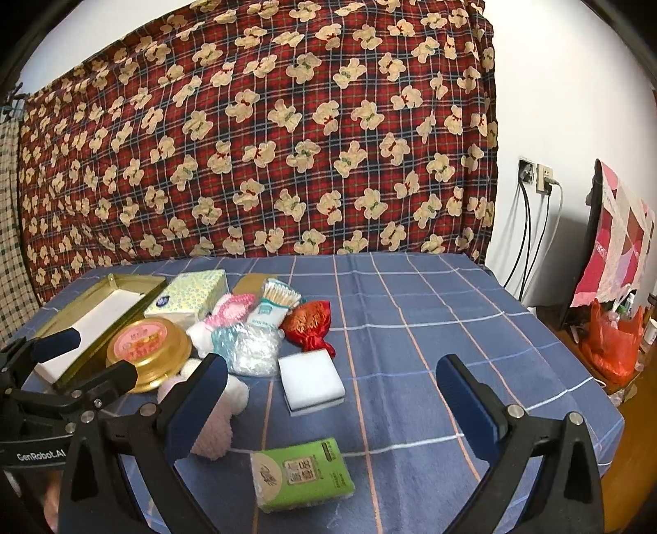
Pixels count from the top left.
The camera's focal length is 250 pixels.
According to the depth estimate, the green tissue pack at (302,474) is 13.8 centimeters from the camera.
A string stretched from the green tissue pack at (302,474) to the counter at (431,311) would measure 31.3 centimeters.
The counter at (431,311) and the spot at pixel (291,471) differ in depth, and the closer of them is the spot at pixel (291,471).
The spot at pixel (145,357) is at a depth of 19.7 centimeters.
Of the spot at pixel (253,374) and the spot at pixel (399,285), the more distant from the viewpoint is the spot at pixel (399,285).
